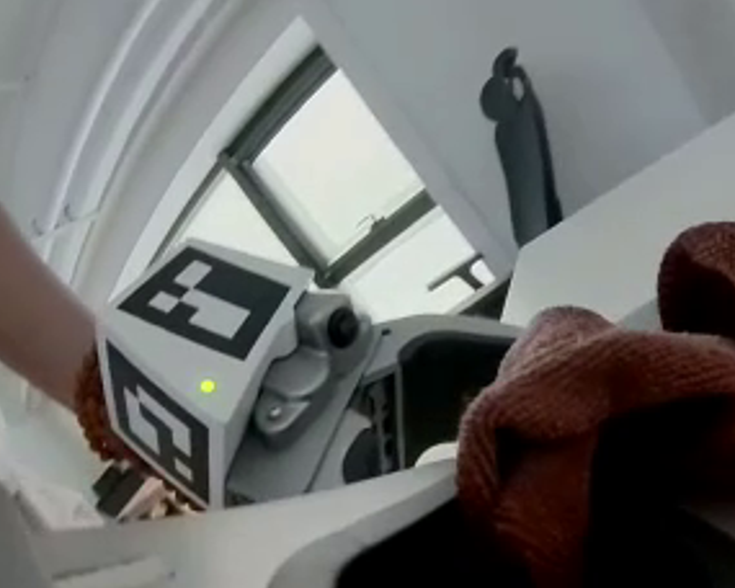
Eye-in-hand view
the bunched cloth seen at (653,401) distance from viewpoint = 0.06 meters
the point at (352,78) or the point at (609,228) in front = The point at (609,228)
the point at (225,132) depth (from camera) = 2.14 meters
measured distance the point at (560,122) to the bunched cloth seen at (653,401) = 1.49 meters
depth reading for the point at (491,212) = 1.51 meters
